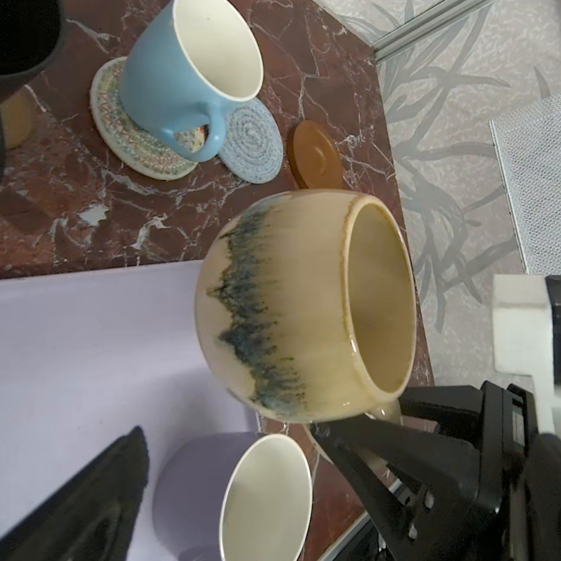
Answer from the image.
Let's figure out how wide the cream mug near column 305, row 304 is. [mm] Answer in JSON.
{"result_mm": 111}
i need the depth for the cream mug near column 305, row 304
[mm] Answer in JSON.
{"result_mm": 143}
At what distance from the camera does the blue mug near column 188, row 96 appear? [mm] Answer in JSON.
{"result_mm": 293}
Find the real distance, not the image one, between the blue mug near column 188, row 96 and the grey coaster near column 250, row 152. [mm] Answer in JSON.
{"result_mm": 162}
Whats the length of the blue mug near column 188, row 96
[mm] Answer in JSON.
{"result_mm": 119}
